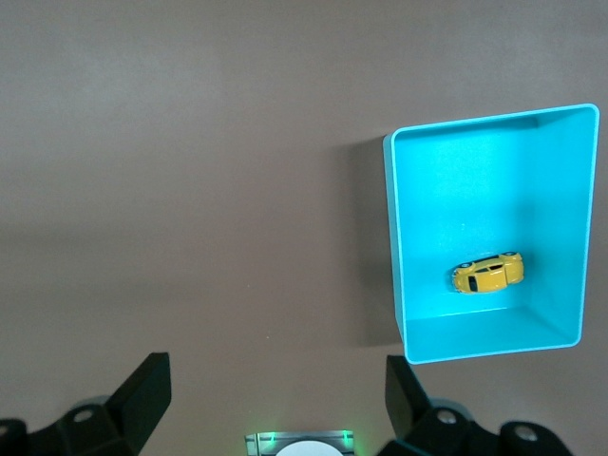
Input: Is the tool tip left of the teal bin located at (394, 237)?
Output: Yep
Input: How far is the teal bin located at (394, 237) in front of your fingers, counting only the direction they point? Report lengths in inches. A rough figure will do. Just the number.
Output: 13
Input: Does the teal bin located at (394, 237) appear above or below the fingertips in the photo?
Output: Above
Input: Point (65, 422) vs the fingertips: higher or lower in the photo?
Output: Lower
